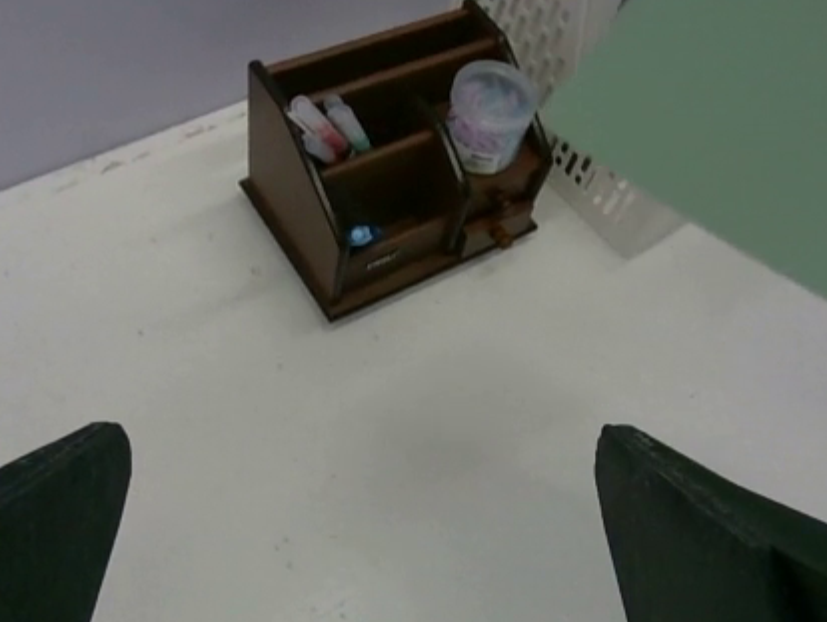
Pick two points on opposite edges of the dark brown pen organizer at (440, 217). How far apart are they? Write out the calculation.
Actual span ~ 17.8 cm
Edges: (346, 42), (439, 272)
Apparent span = sqrt((439 - 346)**2 + (272 - 42)**2) = 248 px
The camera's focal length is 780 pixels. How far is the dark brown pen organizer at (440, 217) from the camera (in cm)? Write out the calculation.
Distance from the camera = focal length * actual span / apparent span = 780 * 17.8 / 248 = 56.0 cm
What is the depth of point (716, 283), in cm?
65.7
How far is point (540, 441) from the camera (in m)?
0.559
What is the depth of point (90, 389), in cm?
52.7
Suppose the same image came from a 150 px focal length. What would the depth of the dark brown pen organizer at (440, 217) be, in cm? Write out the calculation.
Distance from the camera = focal length * actual span / apparent span = 150 * 17.8 / 248 = 10.8 cm
